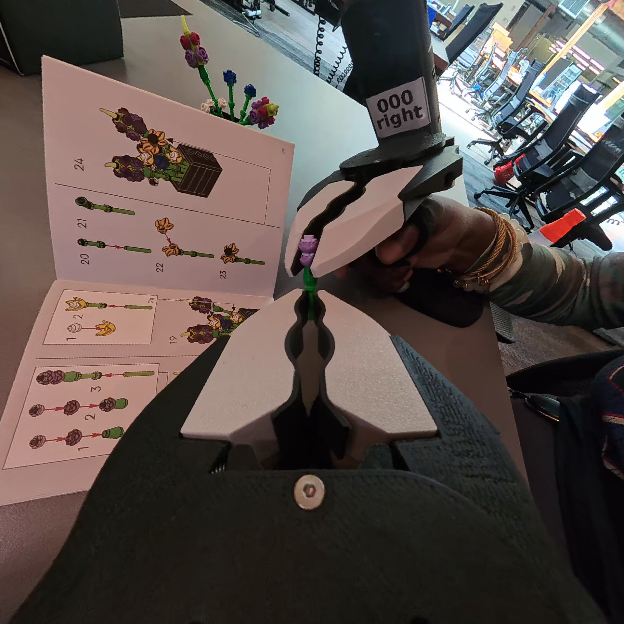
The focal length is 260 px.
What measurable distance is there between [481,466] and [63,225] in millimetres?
196

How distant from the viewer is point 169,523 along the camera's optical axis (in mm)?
45

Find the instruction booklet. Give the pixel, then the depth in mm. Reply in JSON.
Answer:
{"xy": [141, 263], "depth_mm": 152}

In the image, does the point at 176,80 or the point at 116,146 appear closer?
the point at 116,146

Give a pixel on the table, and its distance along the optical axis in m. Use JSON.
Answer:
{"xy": [324, 111], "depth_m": 0.435}

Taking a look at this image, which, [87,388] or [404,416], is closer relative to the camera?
[404,416]

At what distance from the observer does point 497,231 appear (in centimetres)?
21.9

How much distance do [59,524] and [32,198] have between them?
18.1 cm

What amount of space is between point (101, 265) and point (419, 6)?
221mm

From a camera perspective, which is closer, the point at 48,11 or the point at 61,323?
the point at 61,323

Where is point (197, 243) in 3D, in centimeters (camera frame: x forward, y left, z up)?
(15.9, 6.9, 4.2)

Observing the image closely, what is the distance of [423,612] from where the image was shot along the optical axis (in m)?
0.037

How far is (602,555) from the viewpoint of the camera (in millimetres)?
168

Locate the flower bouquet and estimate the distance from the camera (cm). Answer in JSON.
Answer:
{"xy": [230, 104], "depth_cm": 23.8}

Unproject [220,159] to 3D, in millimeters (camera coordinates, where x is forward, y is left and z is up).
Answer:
(151, 53, 88)

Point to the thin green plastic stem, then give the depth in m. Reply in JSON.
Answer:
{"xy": [311, 308], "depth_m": 0.128}

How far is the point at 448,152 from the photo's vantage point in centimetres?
15.3

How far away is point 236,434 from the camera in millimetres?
63

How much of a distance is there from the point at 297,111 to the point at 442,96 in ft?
18.901

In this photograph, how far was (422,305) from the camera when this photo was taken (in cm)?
24.5

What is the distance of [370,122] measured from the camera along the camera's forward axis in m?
0.500
